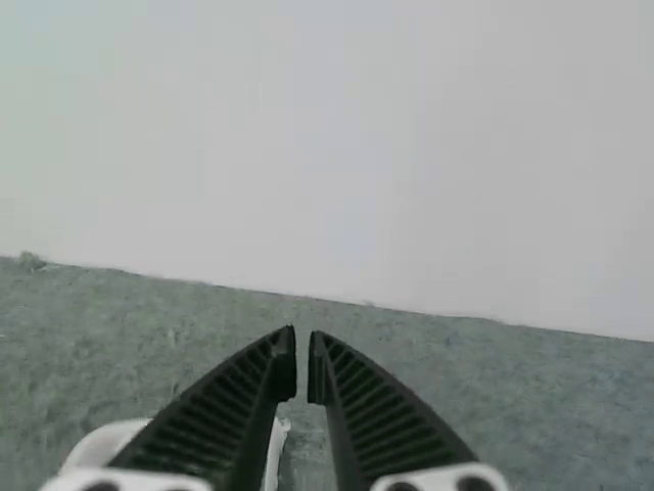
depth of the point at (408, 220) (cm)	44.4
the point at (444, 385) observed depth (cm)	36.7
the point at (129, 158) depth (from camera) (cm)	46.1
the point at (120, 100) z-depth (cm)	44.2
the point at (393, 325) depth estimate (cm)	44.5
the point at (129, 158)–the point at (444, 385) distance (cm)	36.5
depth reading for the point at (206, 24) (cm)	40.3
